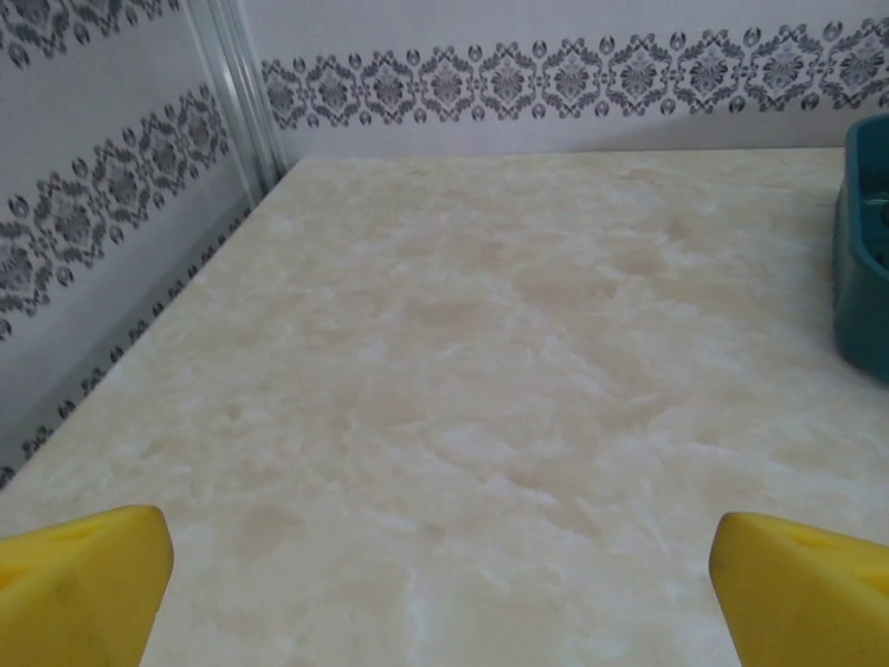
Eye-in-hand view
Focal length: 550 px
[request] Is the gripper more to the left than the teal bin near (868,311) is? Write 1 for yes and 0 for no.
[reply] 1
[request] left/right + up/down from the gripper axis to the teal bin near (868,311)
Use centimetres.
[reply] right by 21.5, down by 3.5
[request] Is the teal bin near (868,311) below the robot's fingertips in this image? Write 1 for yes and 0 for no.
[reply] 0
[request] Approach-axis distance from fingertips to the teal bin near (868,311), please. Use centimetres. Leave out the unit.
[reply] 18.1
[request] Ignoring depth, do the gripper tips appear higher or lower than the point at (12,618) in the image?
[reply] higher
